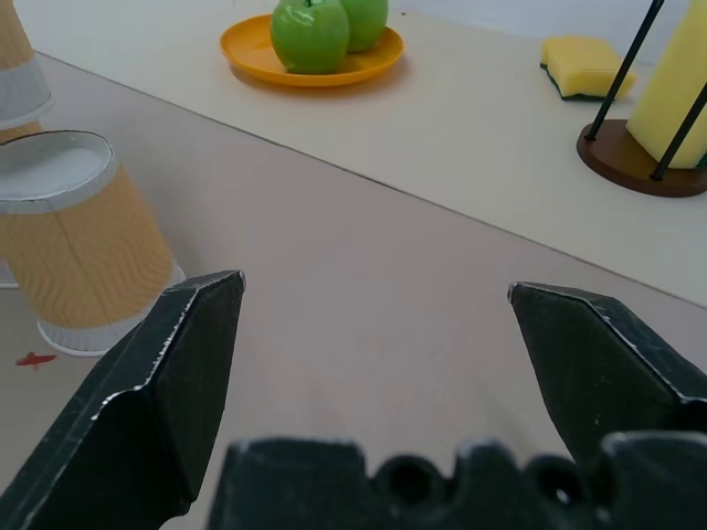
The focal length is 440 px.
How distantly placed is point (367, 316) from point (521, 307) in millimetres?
134

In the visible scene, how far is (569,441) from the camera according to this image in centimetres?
8.0

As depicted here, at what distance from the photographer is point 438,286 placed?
0.804 ft

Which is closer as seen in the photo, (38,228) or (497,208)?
(38,228)

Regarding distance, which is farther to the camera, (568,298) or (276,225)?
(276,225)

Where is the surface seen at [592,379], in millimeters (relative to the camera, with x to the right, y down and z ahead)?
(42, 19, 73)

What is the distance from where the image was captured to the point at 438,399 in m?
0.19

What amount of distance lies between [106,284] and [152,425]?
15.9 centimetres

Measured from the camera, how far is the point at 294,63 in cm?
42.9

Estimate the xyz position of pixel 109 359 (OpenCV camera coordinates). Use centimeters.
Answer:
(-3.5, 1.4, 6.3)

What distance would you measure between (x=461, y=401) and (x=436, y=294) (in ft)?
0.22

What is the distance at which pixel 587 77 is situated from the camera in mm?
421

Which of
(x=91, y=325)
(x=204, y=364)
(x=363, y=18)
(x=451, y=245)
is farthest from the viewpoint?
(x=363, y=18)

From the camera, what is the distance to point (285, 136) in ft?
1.20

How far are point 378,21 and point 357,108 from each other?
140mm

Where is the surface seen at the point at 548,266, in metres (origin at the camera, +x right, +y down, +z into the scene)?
(0.120, 0.001, 0.258)

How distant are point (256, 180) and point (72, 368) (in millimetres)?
172

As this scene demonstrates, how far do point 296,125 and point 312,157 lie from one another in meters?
0.05

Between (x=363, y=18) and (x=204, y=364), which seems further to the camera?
(x=363, y=18)

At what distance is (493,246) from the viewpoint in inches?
10.64

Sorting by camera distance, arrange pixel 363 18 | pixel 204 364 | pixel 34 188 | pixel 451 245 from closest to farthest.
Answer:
pixel 204 364, pixel 34 188, pixel 451 245, pixel 363 18

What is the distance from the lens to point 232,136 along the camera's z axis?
36.5 centimetres

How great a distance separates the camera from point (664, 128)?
32.0 cm
